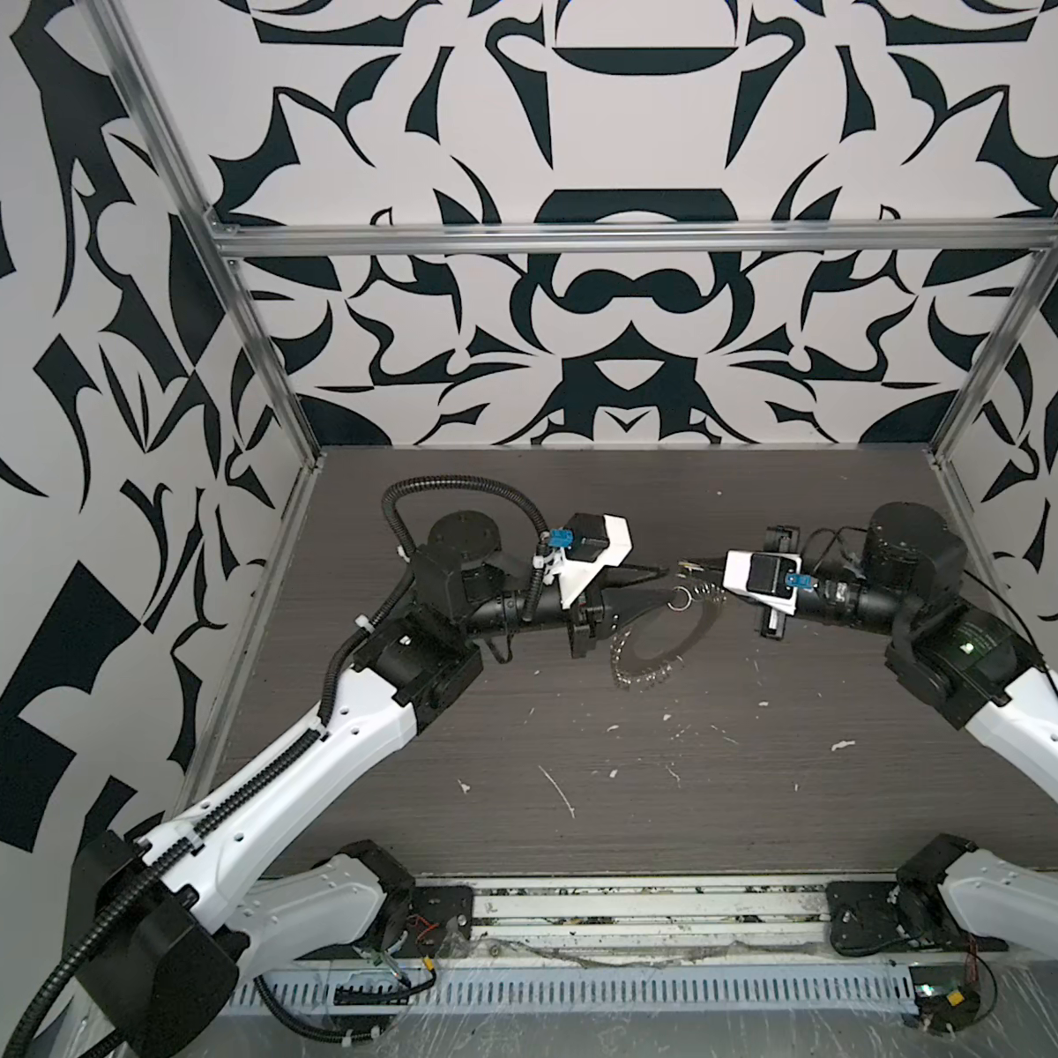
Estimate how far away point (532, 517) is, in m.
0.521
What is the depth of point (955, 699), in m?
0.509
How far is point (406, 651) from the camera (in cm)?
53.8
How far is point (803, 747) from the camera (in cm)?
88.7
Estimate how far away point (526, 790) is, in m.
0.855
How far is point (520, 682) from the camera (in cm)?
94.4
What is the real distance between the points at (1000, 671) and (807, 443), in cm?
81.9
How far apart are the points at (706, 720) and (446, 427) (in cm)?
70.1
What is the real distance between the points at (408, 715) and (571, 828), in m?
0.405
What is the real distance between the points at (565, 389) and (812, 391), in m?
0.438
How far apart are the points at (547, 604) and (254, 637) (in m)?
0.686
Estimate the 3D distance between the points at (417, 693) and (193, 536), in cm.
60.7
